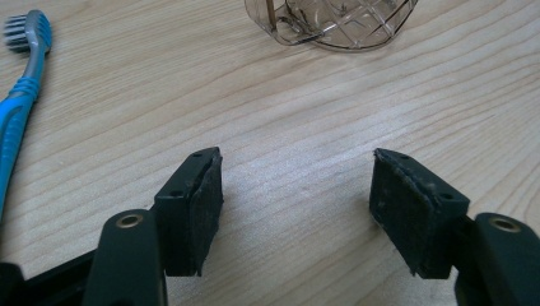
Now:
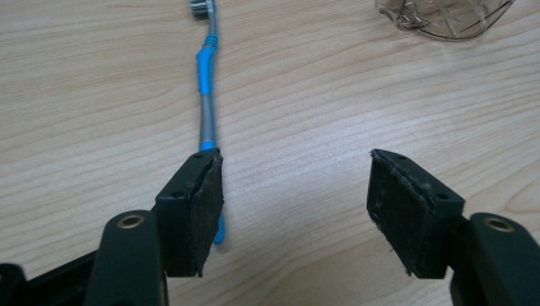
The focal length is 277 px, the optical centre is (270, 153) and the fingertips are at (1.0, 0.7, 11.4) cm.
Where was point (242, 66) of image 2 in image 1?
[75, 117]
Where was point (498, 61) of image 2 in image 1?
[414, 72]
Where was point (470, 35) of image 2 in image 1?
[377, 42]
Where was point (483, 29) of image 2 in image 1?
[390, 35]
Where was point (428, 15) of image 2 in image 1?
[319, 24]
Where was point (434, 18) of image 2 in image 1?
[327, 26]
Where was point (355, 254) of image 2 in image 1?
out of view
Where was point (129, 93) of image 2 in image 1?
out of view
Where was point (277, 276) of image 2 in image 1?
out of view
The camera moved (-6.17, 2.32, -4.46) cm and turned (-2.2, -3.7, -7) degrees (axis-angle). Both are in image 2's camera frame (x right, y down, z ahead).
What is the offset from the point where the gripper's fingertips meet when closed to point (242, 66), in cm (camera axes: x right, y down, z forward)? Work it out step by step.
Match in image 1: (75, 117)
Lens distortion: small
Without the rotation = (75, 117) rotated by (2.2, 3.7, 7) degrees = (105, 86)
Disparity in x = 105 - 242 = -137 px
Pixels from centre = 105 - 270 = -165 px
Depth = (focal length · move right - pixels from centre · move ahead) / disparity = (277 · (-6.17) - (-165) · (-4.46)) / (-137) = (-1709.09 - 735.9) / (-137) = -2444.99 / (-137) = 17.8 cm
Right of the camera = (x - centre x) · depth / focal length = (242 - 270) · 17.8 / 277 = -1.8 cm
Down from the camera = (y - centre y) · depth / focal length = (66 - 153) · 17.8 / 277 = -5.6 cm
Offset = (right, down, depth) - fingertips = (-1.8, -5.6, 17.8) - (1.0, 0.7, 11.4) = (-2.8, -6.3, 6.4) cm
Would the fingertips close on that exact spot? no
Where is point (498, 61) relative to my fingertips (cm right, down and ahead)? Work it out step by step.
Match in image 1: (414, 72)
Lens distortion: small
Without the rotation = (414, 72) rotated by (2.2, 3.7, 7) degrees = (449, 77)
Disparity in x = 449 - 498 = -49 px
Pixels from centre = 449 - 270 = 179 px
Depth = (focal length · move right - pixels from centre · move ahead) / disparity = (277 · (-6.17) - 179 · (-4.46)) / (-49) = (-1709.09 - (-798.34)) / (-49) = -910.75 / (-49) = 18.6 cm
Right of the camera ≈ 15.5 cm
Down from the camera ≈ -6.2 cm
Offset = (right, down, depth) - fingertips = (15.5, -6.2, 18.6) - (1.0, 0.7, 11.4) = (14.5, -6.9, 7.2) cm
Would the fingertips close on that exact spot? no
